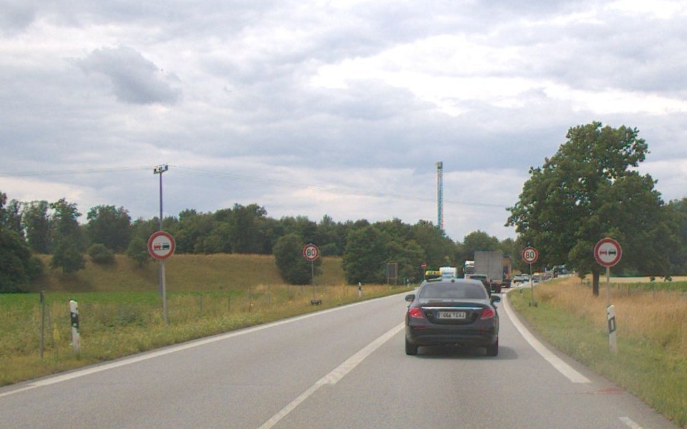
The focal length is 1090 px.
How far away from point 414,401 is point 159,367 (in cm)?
674

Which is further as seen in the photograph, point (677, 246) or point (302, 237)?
point (677, 246)

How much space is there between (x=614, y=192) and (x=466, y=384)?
5844 centimetres

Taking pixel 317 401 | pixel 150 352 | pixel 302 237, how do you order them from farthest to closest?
pixel 302 237
pixel 150 352
pixel 317 401

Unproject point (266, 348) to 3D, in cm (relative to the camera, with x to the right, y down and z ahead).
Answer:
(-161, 269, 2329)

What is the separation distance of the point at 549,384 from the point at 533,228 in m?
59.9

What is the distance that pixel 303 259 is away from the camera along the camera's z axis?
53.6 metres

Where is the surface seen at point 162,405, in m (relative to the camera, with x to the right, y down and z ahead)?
(-2.08, 2.11, 12.88)

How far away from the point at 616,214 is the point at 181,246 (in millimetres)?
45738

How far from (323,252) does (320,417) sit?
42.1m

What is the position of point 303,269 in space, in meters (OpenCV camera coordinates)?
(-1.89, 2.57, 53.58)

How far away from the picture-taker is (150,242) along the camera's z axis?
30.4m

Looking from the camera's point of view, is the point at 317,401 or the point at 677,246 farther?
the point at 677,246

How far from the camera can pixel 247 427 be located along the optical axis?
35.8ft

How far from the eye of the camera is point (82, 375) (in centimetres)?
1710

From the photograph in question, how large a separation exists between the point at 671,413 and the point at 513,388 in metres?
3.31

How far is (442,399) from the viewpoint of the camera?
1326 cm

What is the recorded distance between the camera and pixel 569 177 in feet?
239

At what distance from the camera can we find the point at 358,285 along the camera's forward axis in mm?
69399

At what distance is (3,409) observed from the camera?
12.7m

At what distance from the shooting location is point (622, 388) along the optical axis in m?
14.4

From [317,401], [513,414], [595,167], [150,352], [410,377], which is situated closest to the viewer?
[513,414]

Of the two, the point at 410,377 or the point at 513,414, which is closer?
the point at 513,414
